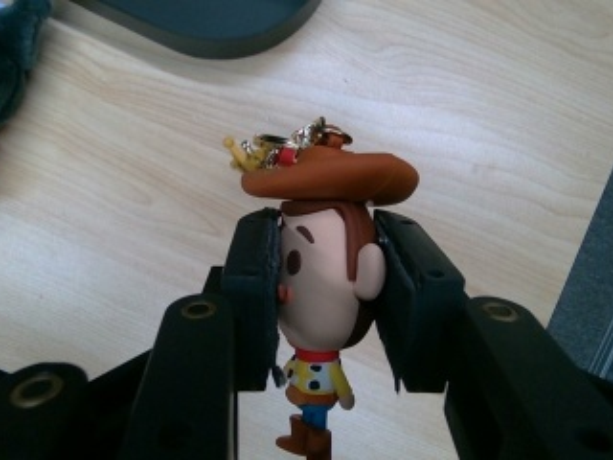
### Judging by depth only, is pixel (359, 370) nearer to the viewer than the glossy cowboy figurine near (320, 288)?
no

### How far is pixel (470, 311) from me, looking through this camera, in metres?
roughly 0.073 metres

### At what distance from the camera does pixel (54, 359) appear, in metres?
roughly 0.258 metres

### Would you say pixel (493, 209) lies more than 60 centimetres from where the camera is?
no

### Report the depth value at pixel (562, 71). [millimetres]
roughly 286 millimetres

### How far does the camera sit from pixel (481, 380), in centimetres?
roughly 6.5 centimetres

